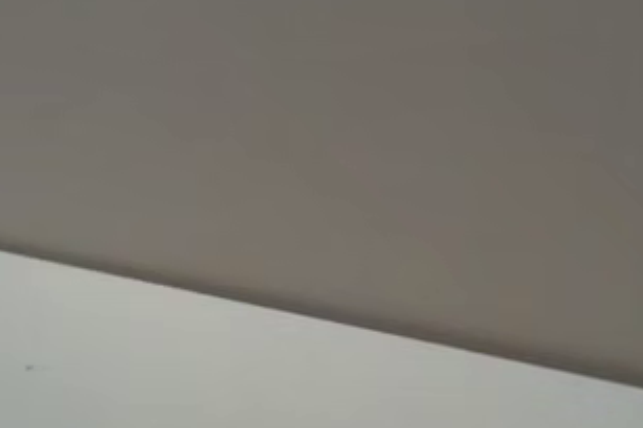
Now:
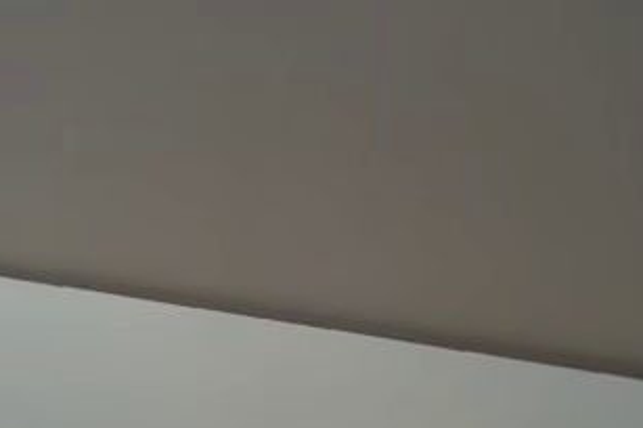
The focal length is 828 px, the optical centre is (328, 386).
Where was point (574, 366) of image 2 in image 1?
out of view
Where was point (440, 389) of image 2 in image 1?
out of view
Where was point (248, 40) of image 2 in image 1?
[528, 60]
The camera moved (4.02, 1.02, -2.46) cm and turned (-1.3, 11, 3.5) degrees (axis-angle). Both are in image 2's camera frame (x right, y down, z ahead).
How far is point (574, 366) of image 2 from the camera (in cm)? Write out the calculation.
In image 1: out of view, so can't triangulate
Estimated depth ≈ 40.3 cm
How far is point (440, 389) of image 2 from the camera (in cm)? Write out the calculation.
In image 1: out of view, so can't triangulate
Estimated depth ≈ 38.6 cm
